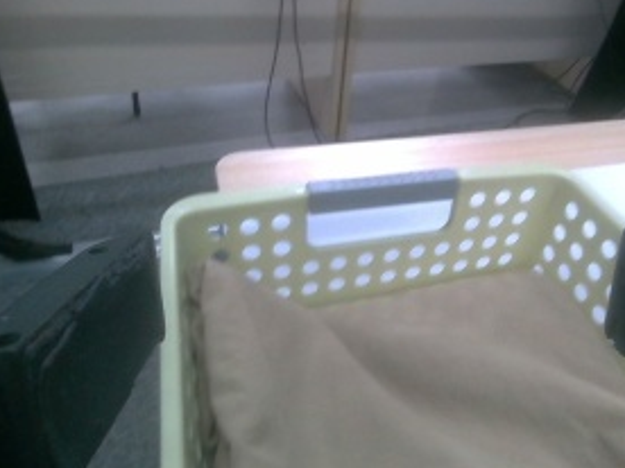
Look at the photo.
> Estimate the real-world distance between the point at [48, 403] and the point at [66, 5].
1.328 meters
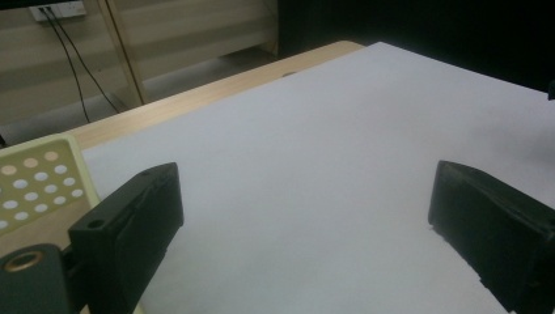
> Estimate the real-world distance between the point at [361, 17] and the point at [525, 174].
1.234 meters
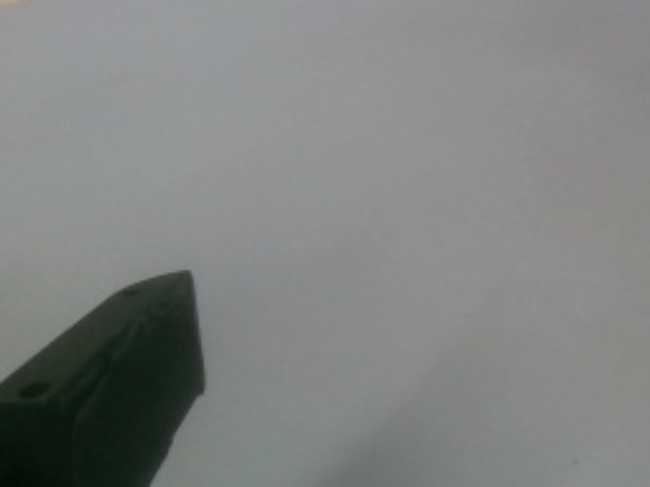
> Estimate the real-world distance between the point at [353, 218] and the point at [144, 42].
0.176 meters
